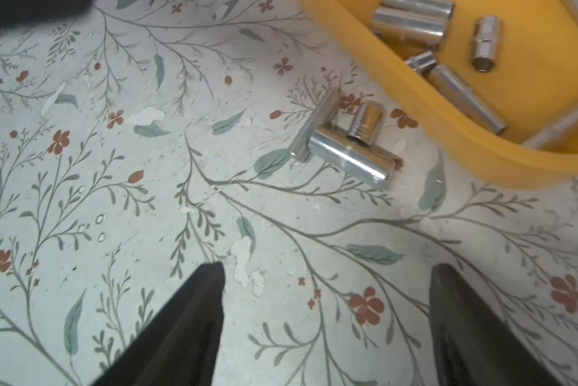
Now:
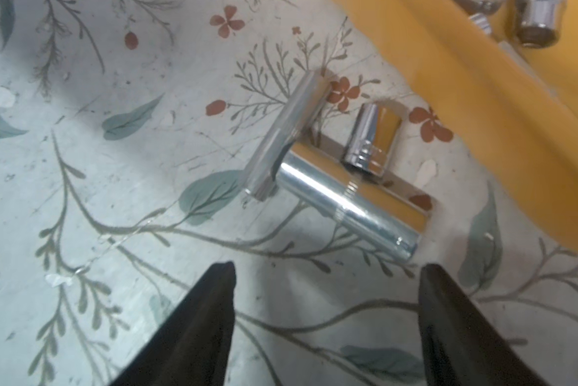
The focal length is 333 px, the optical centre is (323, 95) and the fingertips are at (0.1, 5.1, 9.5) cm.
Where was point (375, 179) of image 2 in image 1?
[365, 145]
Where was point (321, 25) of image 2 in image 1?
[338, 65]
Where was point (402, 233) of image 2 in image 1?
[376, 170]
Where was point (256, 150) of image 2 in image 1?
[297, 134]
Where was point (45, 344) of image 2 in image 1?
[179, 244]
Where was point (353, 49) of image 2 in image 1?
[357, 78]
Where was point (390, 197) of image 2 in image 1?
[372, 153]
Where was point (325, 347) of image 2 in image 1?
[336, 244]
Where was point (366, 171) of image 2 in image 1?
[359, 139]
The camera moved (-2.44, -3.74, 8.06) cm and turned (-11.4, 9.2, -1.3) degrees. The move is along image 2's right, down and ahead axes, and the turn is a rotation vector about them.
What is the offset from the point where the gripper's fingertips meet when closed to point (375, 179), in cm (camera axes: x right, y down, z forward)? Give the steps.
Same point in image 1: (365, 145)
Lens distortion: small
Corrected for the turn = (365, 145) rotated by (11.4, -9.2, 1.3) degrees = (311, 78)
Shift in y = 78 - 179 = -101 px
Pixels from centre = 78 - 95 = -17 px
Depth = (focal length * move down - pixels from centre * move ahead) / shift = (333 * (-3.74) - (-17) * 8.06) / (-101) = (-1245.42 - (-137.02)) / (-101) = -1108.4 / (-101) = 11.0 cm
Right of the camera ≈ 1.7 cm
Down from the camera ≈ 2.6 cm
From the fingertips = (right, down, depth) - fingertips = (1.7, 2.6, 11.0) - (0.1, 5.1, 9.5) = (1.6, -2.5, 1.5) cm
Would closing now pinch that exact spot? no
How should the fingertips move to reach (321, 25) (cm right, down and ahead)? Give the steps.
Same point in image 1: (338, 65)
Lens distortion: small
Corrected for the turn = (338, 65) rotated by (11.4, -9.2, 1.3) degrees = (285, -5)
Shift in x = 285 - 321 = -36 px
Pixels from centre = 285 - 323 = -38 px
Depth = (focal length * move right - pixels from centre * move ahead) / shift = (333 * (-2.44) - (-38) * 8.06) / (-36) = (-812.52 - (-306.28)) / (-36) = -506.24 / (-36) = 14.1 cm
Right of the camera ≈ -0.1 cm
Down from the camera ≈ -2.7 cm
From the fingertips = (right, down, depth) - fingertips = (-0.1, -2.7, 14.1) - (0.1, 5.1, 9.5) = (-0.2, -7.8, 4.6) cm
Would closing now pinch that exact spot? no
